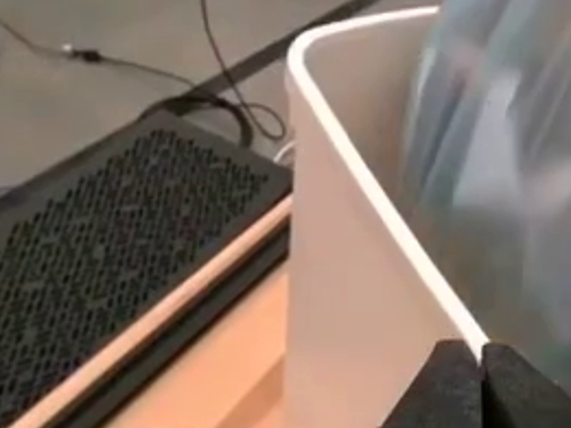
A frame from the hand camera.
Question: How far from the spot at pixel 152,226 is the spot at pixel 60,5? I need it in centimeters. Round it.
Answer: 176 centimeters

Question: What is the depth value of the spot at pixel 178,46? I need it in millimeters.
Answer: 2360 millimeters

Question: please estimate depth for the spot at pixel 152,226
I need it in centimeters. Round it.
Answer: 94 centimeters

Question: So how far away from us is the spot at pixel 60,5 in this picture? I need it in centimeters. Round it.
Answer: 247 centimeters

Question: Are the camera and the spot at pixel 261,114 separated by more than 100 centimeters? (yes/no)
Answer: yes

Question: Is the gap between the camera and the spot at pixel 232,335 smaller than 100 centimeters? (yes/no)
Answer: yes

